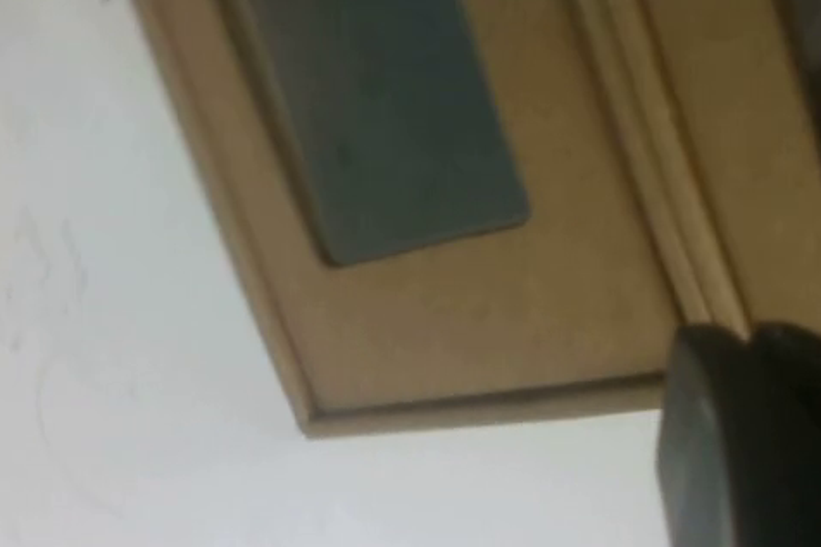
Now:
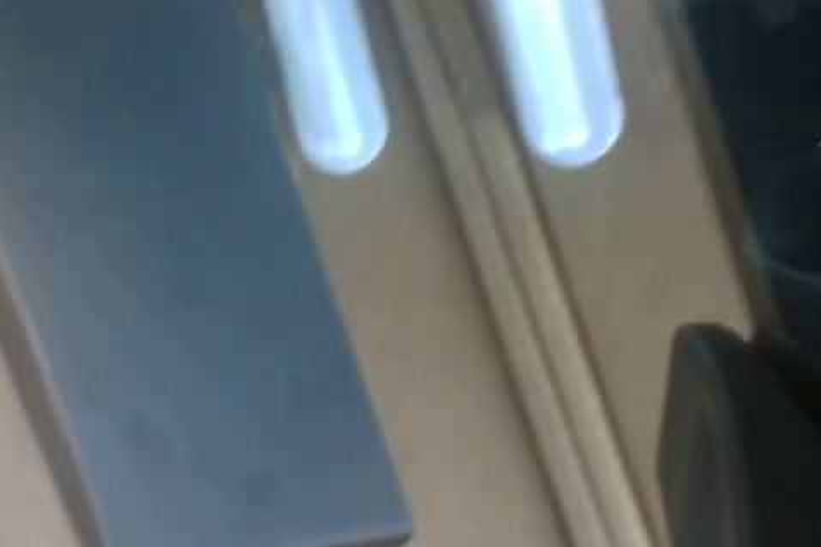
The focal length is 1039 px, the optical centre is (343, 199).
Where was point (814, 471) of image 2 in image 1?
on the gripper
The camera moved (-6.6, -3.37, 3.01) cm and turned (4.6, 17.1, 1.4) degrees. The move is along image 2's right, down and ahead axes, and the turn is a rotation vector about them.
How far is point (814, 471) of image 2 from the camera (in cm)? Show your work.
In image 1: it moves with the camera, so can't triangulate
Depth ≈ 7.8 cm
